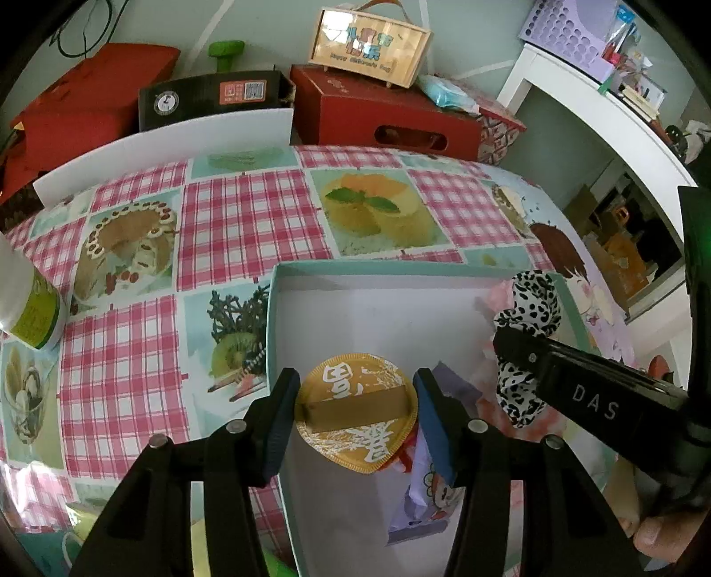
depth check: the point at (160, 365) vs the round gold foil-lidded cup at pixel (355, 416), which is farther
The point at (160, 365).
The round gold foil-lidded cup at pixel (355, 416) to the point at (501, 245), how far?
261 millimeters.
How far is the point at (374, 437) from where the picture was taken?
101 millimeters.
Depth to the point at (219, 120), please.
234 millimeters.
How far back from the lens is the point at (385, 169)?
281 millimeters.
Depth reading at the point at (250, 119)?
250 millimeters.
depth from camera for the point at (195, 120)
221 millimeters.
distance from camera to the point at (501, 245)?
270 millimeters.
